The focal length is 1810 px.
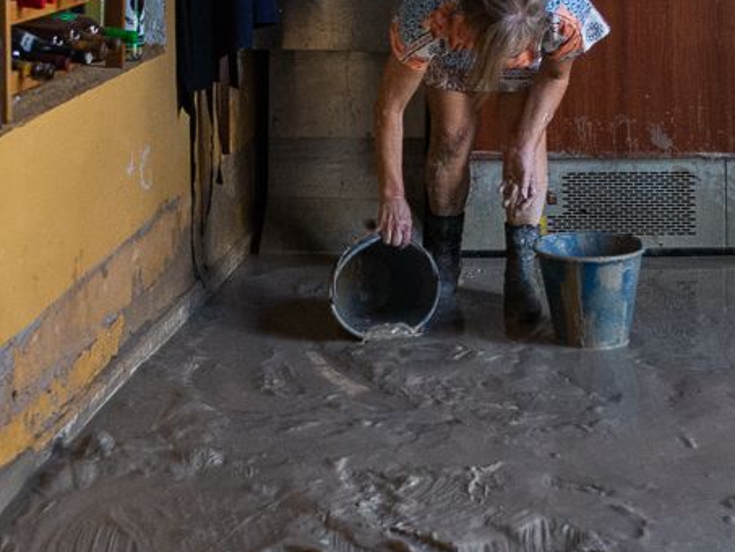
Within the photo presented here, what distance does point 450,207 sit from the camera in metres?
4.91

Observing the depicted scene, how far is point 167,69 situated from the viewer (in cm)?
454

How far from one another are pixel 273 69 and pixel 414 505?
2621mm

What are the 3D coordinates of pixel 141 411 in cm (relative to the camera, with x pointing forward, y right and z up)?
(374, -47, -28)

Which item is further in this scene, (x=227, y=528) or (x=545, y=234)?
(x=545, y=234)

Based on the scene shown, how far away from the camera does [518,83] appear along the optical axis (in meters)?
4.76

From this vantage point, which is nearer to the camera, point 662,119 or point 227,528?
point 227,528

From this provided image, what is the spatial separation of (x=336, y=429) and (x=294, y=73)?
2109 mm

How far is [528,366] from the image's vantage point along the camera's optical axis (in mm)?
4152

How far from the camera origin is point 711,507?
10.3 ft

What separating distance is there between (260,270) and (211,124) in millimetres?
528

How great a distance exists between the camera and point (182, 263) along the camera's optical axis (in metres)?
4.73

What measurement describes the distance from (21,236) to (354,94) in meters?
2.33

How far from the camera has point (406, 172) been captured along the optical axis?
5.63 metres

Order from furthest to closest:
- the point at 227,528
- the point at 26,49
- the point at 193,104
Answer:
the point at 193,104 → the point at 26,49 → the point at 227,528

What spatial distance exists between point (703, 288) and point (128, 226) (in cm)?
171

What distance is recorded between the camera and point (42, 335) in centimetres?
344

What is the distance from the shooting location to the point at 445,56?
4362 millimetres

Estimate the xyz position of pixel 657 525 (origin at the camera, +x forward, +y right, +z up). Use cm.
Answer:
(304, 48, -41)

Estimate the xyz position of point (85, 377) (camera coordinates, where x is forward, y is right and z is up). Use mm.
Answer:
(3744, -588, -211)

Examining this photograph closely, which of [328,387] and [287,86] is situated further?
[287,86]

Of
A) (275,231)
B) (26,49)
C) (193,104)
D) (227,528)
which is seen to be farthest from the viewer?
(275,231)

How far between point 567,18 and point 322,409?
117 centimetres
